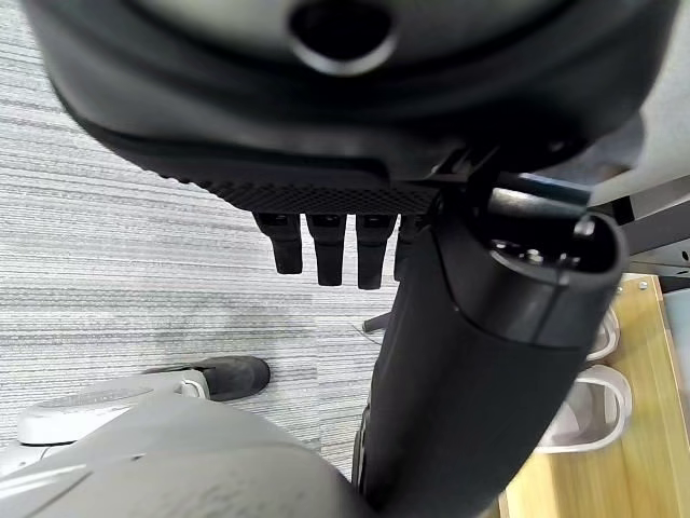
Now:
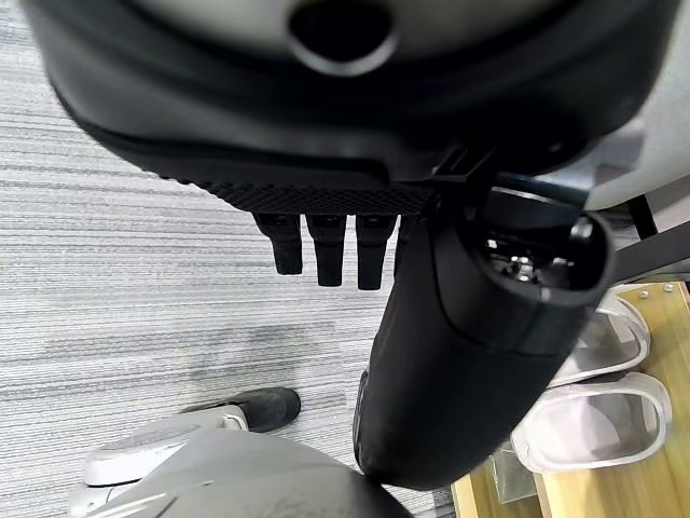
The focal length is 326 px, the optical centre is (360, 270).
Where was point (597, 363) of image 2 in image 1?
hidden
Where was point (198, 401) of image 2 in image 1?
[162, 364]
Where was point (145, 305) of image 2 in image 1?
[110, 260]
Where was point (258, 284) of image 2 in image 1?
[234, 249]
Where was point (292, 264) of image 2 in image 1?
on the gripper
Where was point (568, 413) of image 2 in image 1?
hidden
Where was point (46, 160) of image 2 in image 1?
[14, 92]
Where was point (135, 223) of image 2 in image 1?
[105, 171]
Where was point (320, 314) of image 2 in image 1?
[297, 286]
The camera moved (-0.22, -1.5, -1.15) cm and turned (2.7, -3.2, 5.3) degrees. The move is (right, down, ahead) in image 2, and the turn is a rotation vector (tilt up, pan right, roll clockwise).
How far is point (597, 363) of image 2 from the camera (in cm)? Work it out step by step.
In image 1: hidden, so can't triangulate
Estimated depth ≈ 31.9 cm
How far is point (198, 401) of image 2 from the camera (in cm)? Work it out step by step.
In image 1: (162, 364)
Lens distortion: small
Corrected for the turn = (162, 364) rotated by (-2.7, 3.2, -5.3) degrees = (193, 395)
Shift in y = 395 - 401 = -6 px, too small to triangulate
Estimated depth ≈ 50.9 cm
